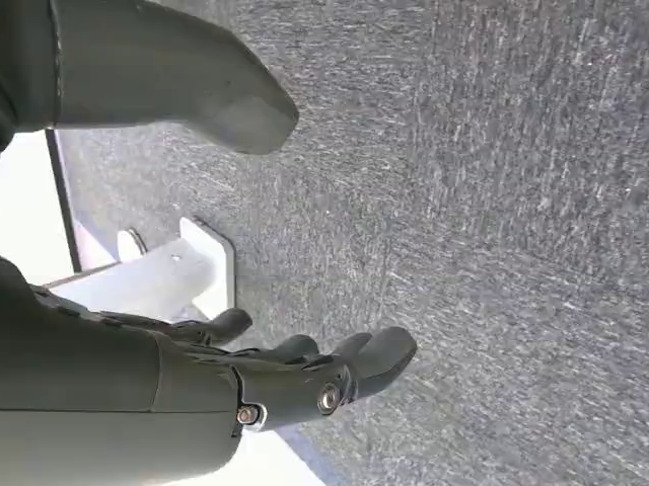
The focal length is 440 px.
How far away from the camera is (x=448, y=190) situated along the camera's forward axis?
25.74 inches

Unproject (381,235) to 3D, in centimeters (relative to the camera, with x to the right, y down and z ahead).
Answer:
(9.8, -1.3, 77.3)

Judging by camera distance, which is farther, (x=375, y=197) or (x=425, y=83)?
(x=375, y=197)

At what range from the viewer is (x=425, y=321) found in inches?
29.51

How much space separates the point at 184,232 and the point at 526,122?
1012mm

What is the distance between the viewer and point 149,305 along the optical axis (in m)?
1.067

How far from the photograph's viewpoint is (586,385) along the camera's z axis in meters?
0.580

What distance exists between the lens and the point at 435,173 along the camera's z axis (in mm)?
664

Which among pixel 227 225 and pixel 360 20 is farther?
pixel 227 225

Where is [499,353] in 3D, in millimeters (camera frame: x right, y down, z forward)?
(255, 163, 660)

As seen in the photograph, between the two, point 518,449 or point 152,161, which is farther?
point 152,161

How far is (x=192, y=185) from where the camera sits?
123.2 cm

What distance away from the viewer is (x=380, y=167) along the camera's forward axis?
2.410 ft

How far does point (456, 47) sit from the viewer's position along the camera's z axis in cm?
59.1

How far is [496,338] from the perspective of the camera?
657mm

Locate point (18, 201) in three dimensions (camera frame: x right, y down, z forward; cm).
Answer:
(-163.0, -22.0, 221.3)

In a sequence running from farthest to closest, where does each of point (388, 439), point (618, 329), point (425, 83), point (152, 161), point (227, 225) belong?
point (152, 161)
point (227, 225)
point (388, 439)
point (425, 83)
point (618, 329)

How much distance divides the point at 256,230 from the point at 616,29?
77.4cm

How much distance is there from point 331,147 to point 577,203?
1.355 ft

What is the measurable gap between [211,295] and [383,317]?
0.636 m

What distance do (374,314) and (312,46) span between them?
0.498 m

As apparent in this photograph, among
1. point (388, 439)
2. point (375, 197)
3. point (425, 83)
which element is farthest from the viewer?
point (388, 439)

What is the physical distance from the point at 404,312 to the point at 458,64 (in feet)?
1.329
